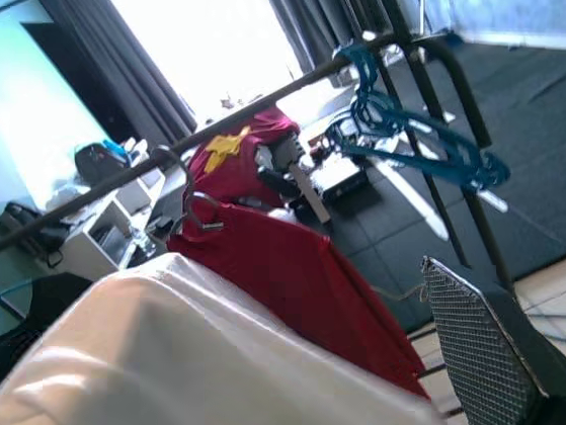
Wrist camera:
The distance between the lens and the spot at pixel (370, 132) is 547 millimeters.
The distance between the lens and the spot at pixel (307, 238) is 493 millimeters.
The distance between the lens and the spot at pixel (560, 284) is 1059 millimeters.
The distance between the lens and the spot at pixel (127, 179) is 516 millimeters.
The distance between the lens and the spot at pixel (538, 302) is 1057 millimeters.
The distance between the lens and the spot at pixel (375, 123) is 537 millimeters.
